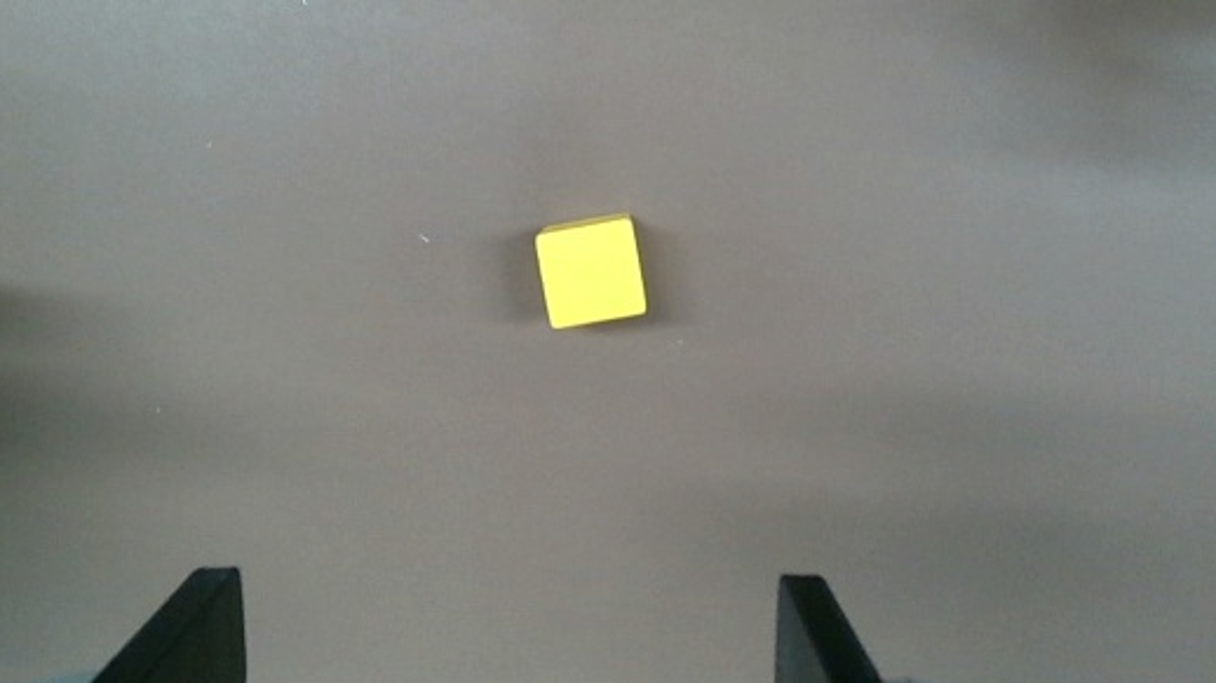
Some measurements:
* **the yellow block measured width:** 5.2 cm
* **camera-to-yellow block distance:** 46.0 cm
